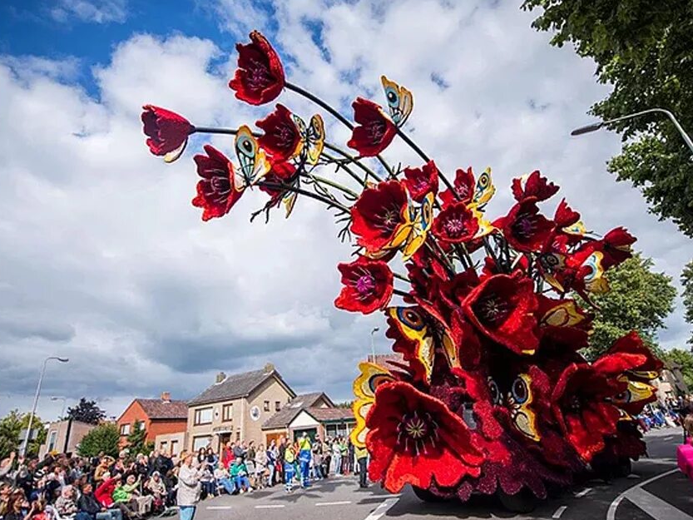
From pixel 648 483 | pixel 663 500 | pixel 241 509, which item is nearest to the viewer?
pixel 663 500

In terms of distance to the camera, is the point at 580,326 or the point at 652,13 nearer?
the point at 652,13

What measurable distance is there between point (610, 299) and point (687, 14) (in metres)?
25.6

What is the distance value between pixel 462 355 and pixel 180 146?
277 inches

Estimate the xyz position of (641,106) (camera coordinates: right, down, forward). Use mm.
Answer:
(8270, -4281, 12353)

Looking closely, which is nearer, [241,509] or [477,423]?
[477,423]

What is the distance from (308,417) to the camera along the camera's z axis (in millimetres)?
40758

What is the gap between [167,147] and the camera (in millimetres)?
9205

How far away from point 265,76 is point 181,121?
77.8 inches

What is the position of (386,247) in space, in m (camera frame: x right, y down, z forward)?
(0.80, -0.25, 8.96)

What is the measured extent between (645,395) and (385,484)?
7.42m

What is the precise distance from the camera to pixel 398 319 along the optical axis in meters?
9.64

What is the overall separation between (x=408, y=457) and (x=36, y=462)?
10.7 meters

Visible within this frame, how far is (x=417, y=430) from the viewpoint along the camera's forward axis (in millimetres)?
7918

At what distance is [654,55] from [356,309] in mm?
7914

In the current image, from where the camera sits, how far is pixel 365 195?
30.1 ft

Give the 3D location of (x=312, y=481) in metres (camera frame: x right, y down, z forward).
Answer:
(-1.37, 9.03, 18.47)

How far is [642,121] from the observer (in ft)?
40.9

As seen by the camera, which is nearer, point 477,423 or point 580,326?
point 477,423

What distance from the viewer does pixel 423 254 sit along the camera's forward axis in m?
10.2

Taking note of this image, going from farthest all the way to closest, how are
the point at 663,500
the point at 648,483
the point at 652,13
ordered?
the point at 648,483, the point at 663,500, the point at 652,13

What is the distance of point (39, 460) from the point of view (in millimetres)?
13698

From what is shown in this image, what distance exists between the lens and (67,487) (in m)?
10.2
